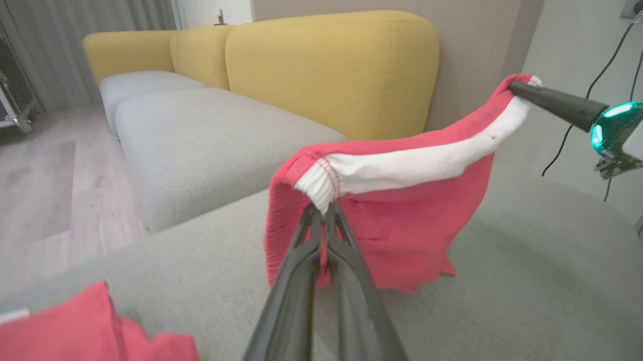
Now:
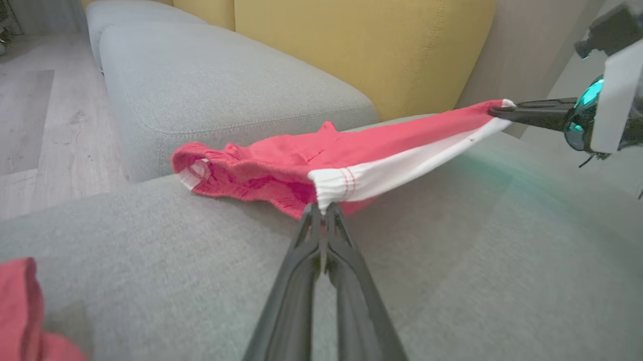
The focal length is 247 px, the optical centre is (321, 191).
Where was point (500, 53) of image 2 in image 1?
[452, 80]
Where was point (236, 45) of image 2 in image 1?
[229, 105]
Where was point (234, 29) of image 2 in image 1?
[229, 88]
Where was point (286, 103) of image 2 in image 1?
[270, 152]
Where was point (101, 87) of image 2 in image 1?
[117, 151]
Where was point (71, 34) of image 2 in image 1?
[87, 106]
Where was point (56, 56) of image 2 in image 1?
[75, 128]
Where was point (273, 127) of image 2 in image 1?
[261, 173]
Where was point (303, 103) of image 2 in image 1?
[284, 150]
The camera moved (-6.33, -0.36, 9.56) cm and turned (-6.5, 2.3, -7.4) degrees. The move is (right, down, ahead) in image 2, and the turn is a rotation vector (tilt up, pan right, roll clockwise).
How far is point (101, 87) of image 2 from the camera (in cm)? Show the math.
Same point in image 1: (117, 151)
Lens distortion: too large to triangulate
Depth by eye ≈ 123.6 cm
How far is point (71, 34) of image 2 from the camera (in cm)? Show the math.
Same point in image 1: (87, 106)
Lens distortion: too large to triangulate
Depth by eye ≈ 203.2 cm
